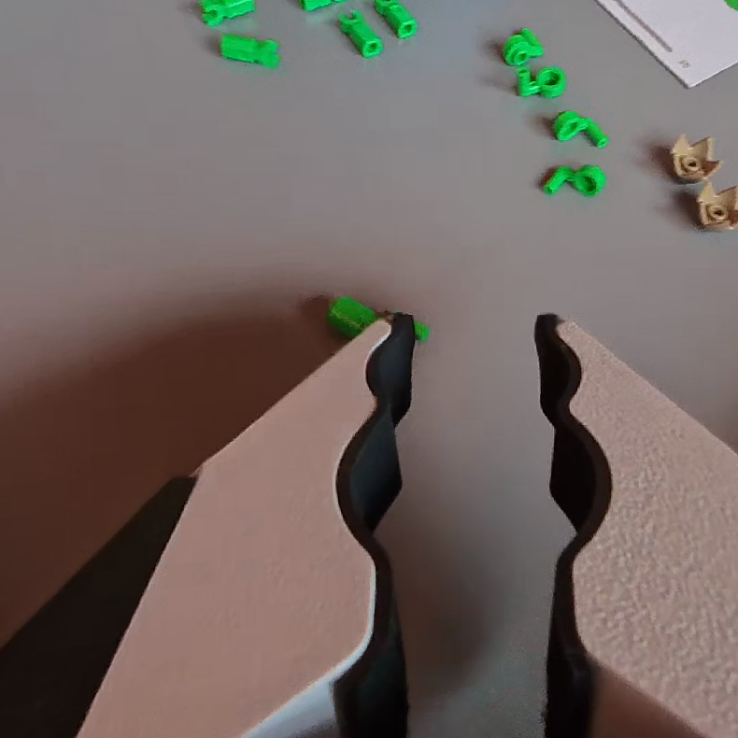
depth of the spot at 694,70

22.3 centimetres

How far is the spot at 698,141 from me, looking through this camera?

21.0 centimetres

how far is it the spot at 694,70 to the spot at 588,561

20.0 centimetres

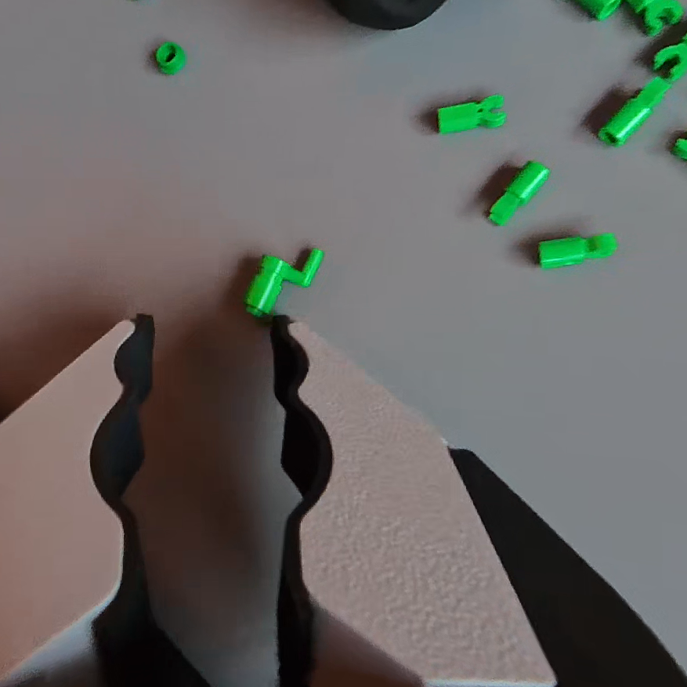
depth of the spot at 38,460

8.5 centimetres

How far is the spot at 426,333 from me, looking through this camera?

15.2 centimetres

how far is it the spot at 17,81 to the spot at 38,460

14.9 centimetres

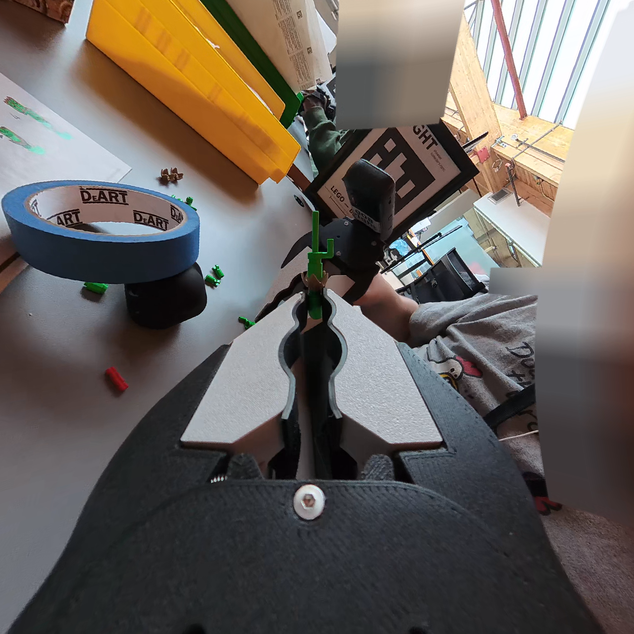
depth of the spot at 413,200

61.9 centimetres

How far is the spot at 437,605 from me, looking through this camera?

3.9 centimetres

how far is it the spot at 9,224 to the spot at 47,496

13.0 centimetres

